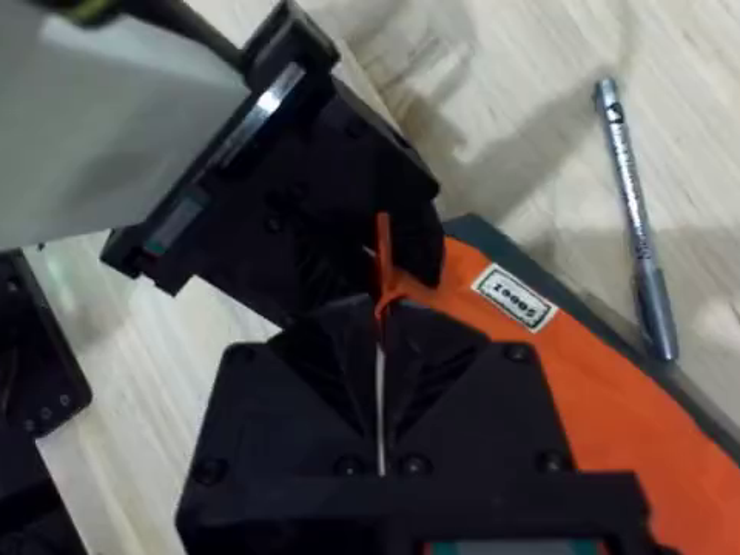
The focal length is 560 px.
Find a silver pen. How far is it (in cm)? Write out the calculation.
Pixel: (654, 310)
Opposite edges: (605, 79), (665, 359)
Size in the image = √((665 - 605)² + (359 - 79)²) = 286 px
True size ≈ 14.1 cm
Distance = focal length · true size / size in the image = 560 · 14.1 / 286 = 27.6 cm
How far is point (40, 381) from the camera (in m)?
0.403
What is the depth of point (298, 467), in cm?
11.7
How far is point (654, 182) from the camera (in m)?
0.281
